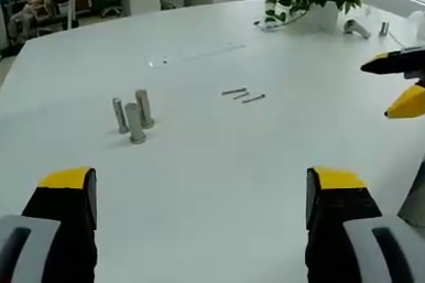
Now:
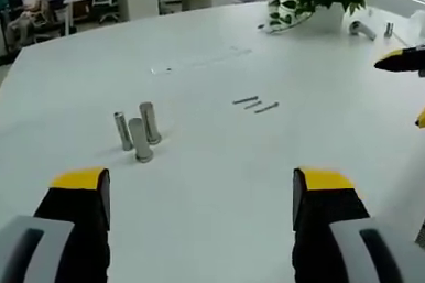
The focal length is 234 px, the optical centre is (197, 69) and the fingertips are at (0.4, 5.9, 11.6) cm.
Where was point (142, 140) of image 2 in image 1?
[137, 124]
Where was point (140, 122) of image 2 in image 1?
[135, 107]
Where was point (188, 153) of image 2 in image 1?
[179, 137]
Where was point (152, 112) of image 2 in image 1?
[146, 99]
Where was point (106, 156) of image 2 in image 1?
[103, 138]
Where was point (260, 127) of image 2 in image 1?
[249, 117]
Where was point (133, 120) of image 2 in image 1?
[129, 105]
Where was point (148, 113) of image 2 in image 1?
[142, 100]
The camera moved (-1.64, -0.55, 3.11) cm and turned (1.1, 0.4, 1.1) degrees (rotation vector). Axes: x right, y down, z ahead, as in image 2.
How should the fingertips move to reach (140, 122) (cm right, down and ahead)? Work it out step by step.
In image 1: (135, 107)
Lens distortion: small
Without the rotation = (135, 107) rotated by (-1.1, -0.4, -1.1) degrees = (134, 113)
Disparity in y = 113 - 122 = -9 px, too small to triangulate
Depth ~ 28.5 cm
Right of the camera ~ -7.3 cm
Down from the camera ~ 6.8 cm
Offset = (right, down, depth) - fingertips = (-7.3, 6.8, 28.5) - (0.4, 5.9, 11.6) = (-7.7, 0.9, 16.9) cm
Between the fingers? no
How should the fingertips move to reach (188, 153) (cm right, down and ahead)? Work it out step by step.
In image 1: (179, 137)
Lens distortion: too large to triangulate
Depth ~ 31.7 cm
Right of the camera ~ -1.3 cm
Down from the camera ~ 12.0 cm
Offset = (right, down, depth) - fingertips = (-1.3, 12.0, 31.7) - (0.4, 5.9, 11.6) = (-1.7, 6.1, 20.1) cm
Between the fingers? no
